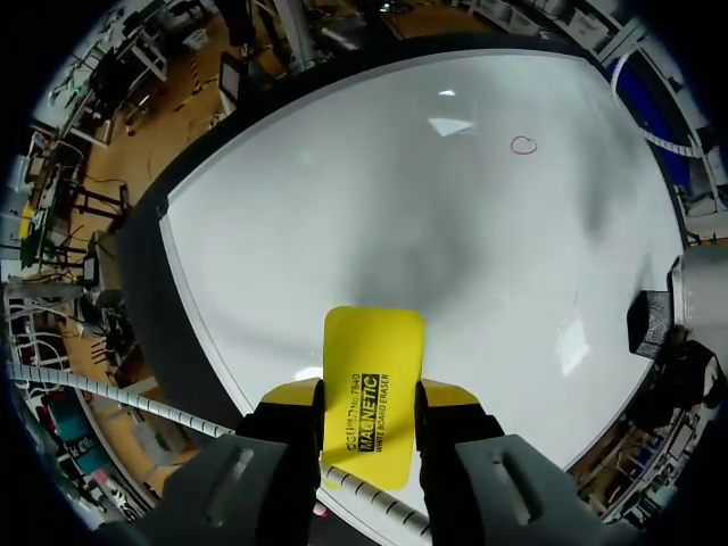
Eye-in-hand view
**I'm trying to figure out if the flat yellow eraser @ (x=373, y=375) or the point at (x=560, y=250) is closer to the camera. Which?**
That's the flat yellow eraser @ (x=373, y=375).

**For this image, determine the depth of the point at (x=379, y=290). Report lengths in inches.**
Around 7 inches.

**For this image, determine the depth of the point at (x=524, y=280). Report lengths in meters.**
Estimated at 0.18 meters.

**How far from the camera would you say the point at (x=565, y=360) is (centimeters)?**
Its depth is about 18 centimeters.

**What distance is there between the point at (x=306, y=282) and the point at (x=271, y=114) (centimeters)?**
Estimated: 18 centimeters.

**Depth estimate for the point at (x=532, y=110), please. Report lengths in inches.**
It's 7 inches away.

